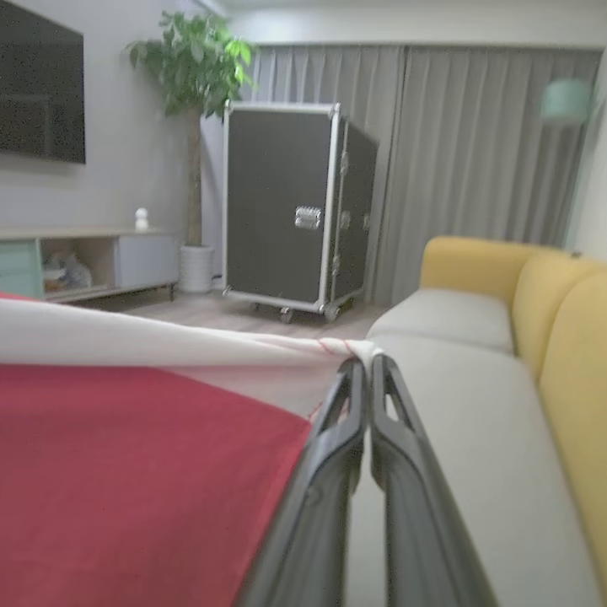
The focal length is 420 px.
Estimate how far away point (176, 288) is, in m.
3.265
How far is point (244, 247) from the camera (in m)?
2.666
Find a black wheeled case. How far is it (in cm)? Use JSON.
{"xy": [301, 154], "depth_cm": 243.4}
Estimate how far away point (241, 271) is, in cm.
271.6
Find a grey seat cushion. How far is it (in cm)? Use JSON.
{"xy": [470, 384], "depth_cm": 105.2}
